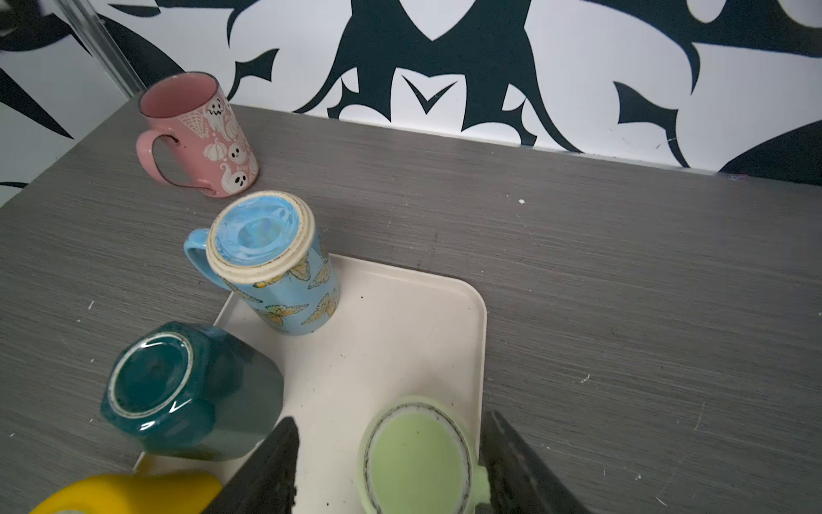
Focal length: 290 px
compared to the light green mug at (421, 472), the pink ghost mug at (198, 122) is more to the left in this shot.
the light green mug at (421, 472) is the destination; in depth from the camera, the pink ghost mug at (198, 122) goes closer
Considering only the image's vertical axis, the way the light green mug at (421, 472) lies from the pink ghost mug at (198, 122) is down.
